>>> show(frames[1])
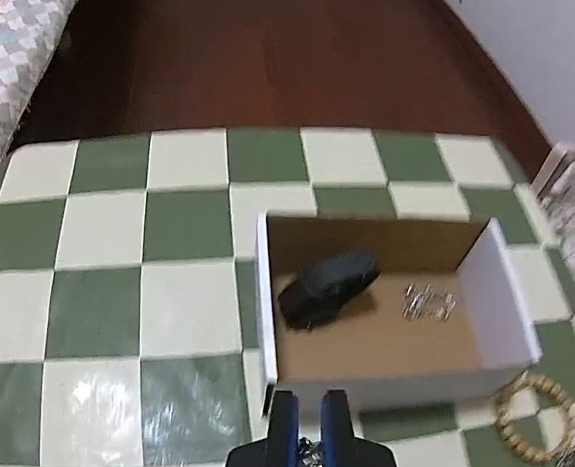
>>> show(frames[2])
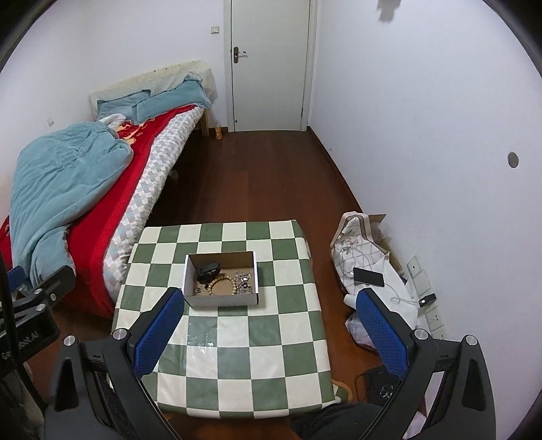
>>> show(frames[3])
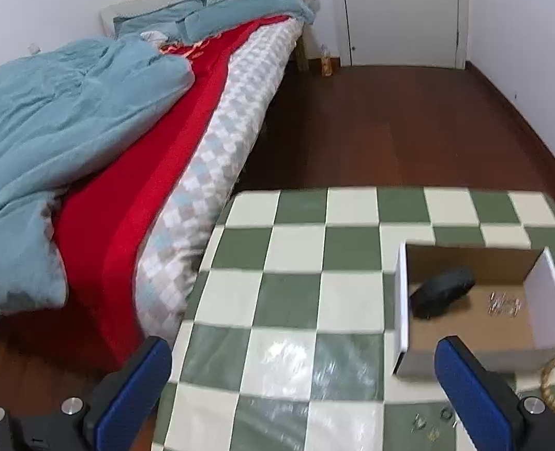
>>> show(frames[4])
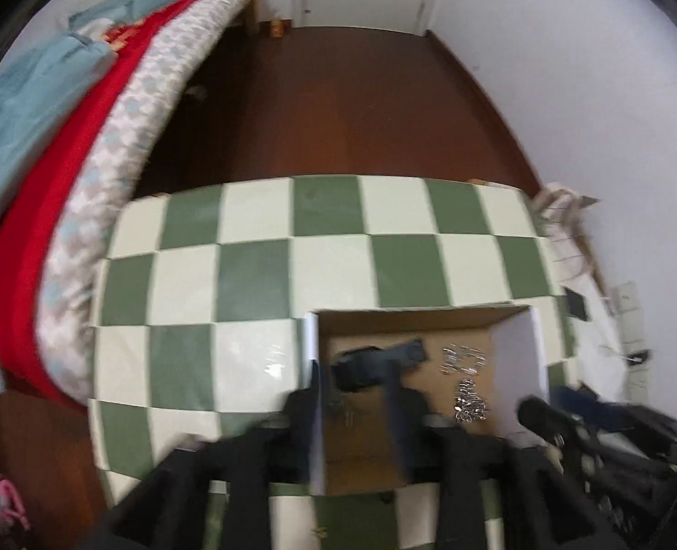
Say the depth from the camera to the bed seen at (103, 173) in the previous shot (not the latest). 58.2 centimetres, roughly.
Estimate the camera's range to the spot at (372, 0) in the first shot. It's 174.7 centimetres away.
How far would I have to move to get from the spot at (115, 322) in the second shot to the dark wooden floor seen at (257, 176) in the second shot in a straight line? roughly 146.0 centimetres
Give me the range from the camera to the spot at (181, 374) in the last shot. Estimated at 22.0 centimetres.
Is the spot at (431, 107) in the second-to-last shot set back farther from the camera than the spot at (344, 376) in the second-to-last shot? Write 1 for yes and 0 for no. 1
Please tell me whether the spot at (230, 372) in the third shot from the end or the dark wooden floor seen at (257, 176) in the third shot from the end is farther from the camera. Looks like the dark wooden floor seen at (257, 176) in the third shot from the end.
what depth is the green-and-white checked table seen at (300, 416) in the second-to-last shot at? It's 27.8 centimetres away.
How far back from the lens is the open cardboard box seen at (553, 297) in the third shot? Estimated at 23.2 centimetres.
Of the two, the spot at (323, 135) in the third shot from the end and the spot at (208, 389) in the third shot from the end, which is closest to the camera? the spot at (208, 389) in the third shot from the end
